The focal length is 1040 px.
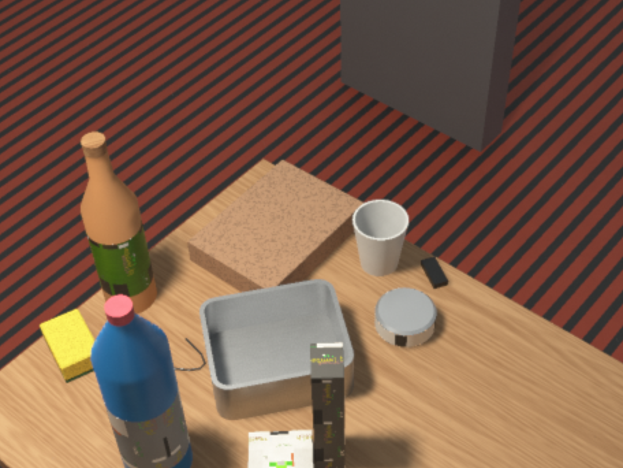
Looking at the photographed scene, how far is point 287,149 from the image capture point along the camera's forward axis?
9.741 ft

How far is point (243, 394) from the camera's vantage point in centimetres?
132.4

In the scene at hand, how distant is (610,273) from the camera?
2.622 meters

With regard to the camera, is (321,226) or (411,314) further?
(321,226)

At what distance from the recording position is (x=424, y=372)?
4.611 ft

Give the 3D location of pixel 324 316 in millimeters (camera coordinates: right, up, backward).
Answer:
(18, -117, -1473)

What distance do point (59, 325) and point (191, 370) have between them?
19.6 centimetres

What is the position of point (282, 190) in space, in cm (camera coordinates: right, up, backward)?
(-4.5, 6.6, -159.2)

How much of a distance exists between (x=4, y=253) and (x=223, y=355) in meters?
1.466

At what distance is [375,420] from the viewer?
135.5 cm

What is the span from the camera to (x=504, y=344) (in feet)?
4.708

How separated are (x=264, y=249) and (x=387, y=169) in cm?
143.6

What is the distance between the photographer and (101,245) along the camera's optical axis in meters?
1.382

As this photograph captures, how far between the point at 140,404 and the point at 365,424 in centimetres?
33.2

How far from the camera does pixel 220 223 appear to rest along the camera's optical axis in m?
1.548

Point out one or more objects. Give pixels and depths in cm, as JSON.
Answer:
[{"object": "bottle", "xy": [141, 397], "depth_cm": 114.8}, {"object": "box", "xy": [280, 461], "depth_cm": 128.1}, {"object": "block", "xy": [433, 273], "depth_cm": 151.3}, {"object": "bin", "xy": [271, 346], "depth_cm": 143.9}]
